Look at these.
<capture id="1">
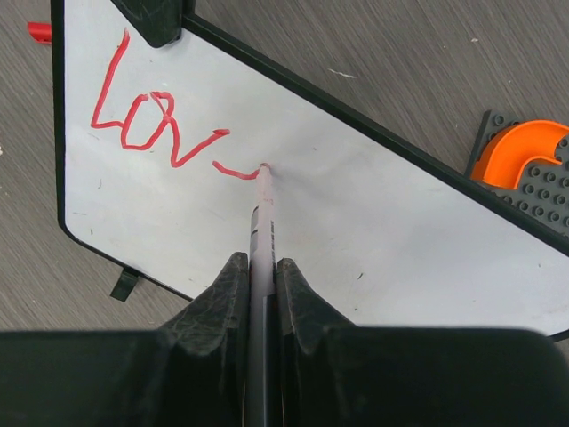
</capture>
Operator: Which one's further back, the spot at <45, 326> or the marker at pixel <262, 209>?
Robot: the spot at <45, 326>
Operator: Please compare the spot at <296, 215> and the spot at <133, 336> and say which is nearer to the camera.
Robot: the spot at <133, 336>
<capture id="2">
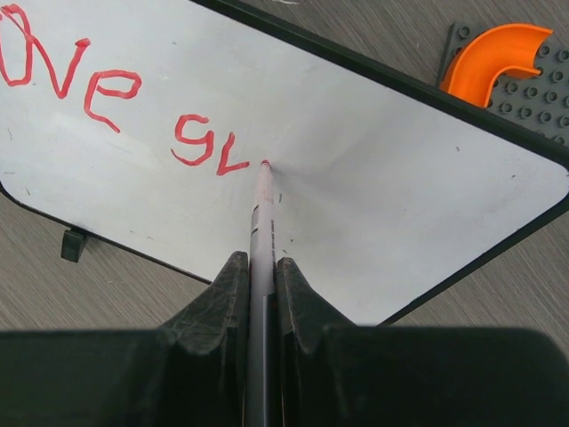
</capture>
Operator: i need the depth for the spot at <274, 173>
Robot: 7.3 in
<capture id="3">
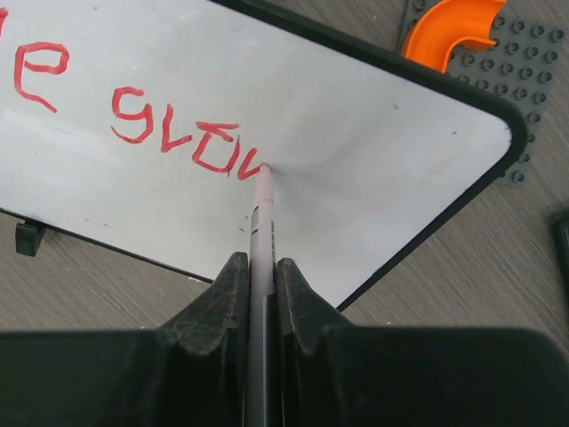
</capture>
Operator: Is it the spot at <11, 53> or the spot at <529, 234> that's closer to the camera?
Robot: the spot at <11, 53>
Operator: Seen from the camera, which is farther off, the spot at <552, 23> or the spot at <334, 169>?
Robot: the spot at <552, 23>
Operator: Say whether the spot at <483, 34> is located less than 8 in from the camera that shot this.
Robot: nope
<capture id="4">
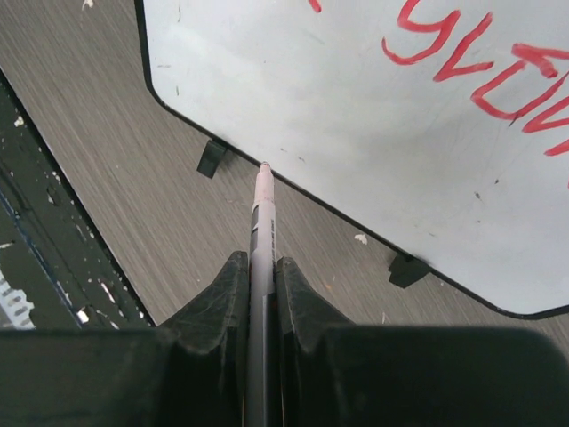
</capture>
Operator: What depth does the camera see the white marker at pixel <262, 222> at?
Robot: 6.0 in
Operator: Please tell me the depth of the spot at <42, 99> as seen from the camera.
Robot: 12.3 in
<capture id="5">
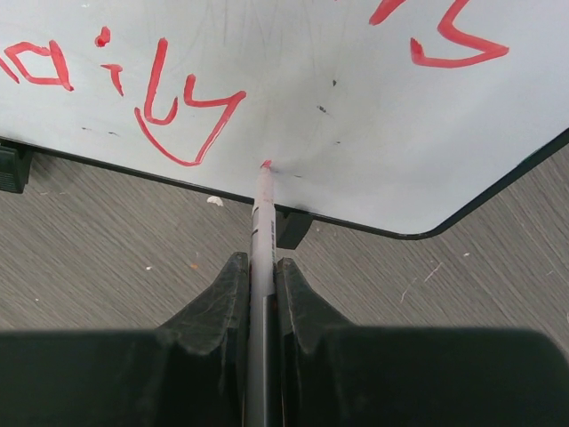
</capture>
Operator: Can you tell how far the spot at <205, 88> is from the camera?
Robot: 5.8 in
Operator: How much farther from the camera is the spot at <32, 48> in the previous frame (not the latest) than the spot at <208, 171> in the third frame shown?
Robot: 4.5 in
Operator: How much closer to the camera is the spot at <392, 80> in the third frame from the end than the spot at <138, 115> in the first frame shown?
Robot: 1.7 in
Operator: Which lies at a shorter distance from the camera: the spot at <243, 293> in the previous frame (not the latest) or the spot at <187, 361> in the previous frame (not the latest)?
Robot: the spot at <187, 361> in the previous frame (not the latest)
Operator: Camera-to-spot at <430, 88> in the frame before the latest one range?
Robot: 6.3 in
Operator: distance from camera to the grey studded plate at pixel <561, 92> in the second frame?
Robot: 12.2 in
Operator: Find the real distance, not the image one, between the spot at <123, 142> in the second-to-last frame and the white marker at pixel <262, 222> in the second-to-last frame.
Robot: 8.2 in
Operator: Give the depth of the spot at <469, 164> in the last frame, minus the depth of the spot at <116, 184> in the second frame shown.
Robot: -2.3 in
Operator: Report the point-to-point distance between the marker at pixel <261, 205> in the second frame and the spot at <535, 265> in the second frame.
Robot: 11.2 in
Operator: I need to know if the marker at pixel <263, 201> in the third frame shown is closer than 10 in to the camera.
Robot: yep
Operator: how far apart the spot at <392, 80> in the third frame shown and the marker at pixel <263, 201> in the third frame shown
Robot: 2.7 in
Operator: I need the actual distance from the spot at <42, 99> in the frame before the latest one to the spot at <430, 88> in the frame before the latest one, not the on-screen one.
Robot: 12.1 in
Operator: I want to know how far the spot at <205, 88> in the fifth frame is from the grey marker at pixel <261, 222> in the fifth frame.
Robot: 2.2 in
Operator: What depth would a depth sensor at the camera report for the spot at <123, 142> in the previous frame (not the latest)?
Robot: 12.1 in
